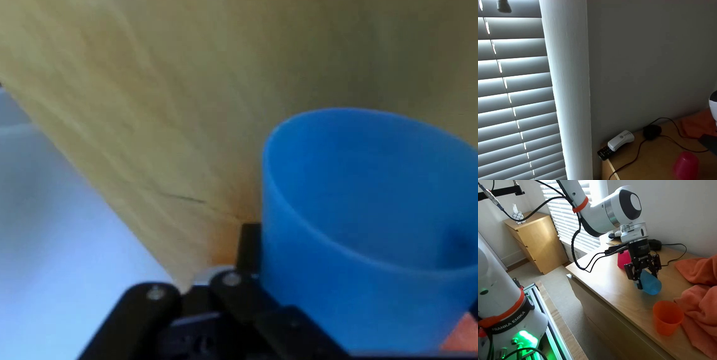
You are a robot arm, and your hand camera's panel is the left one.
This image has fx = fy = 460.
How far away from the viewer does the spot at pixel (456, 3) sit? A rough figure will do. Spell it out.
fourteen centimetres
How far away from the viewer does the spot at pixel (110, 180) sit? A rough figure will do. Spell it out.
twenty-three centimetres
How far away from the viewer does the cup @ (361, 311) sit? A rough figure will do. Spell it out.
twelve centimetres
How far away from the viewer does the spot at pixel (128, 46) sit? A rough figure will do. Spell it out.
seventeen centimetres
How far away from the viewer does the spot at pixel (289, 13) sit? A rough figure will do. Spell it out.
fifteen centimetres
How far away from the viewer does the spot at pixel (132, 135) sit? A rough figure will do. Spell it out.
twenty centimetres
